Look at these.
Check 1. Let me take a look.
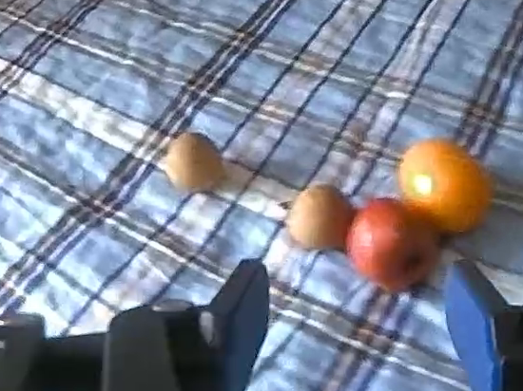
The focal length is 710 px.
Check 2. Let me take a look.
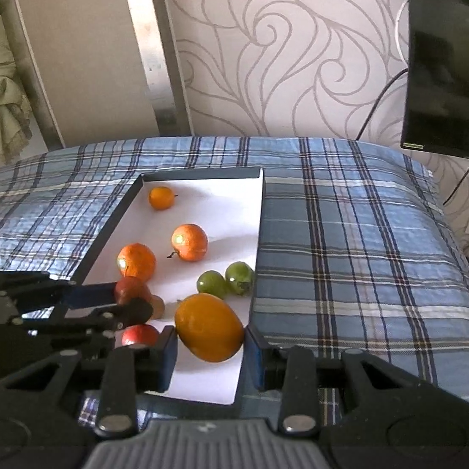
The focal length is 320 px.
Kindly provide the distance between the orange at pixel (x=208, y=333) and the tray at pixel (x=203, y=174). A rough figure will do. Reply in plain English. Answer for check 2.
Straight-line distance, the orange at pixel (x=208, y=333) to the tray at pixel (x=203, y=174): 314 millimeters.
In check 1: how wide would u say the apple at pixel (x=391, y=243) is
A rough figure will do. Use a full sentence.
Edge to edge, the apple at pixel (x=391, y=243) spans 34 millimeters.
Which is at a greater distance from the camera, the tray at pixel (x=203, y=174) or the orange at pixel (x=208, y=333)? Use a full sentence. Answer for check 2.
Between the orange at pixel (x=208, y=333) and the tray at pixel (x=203, y=174), the one that lies farther from the camera is the tray.
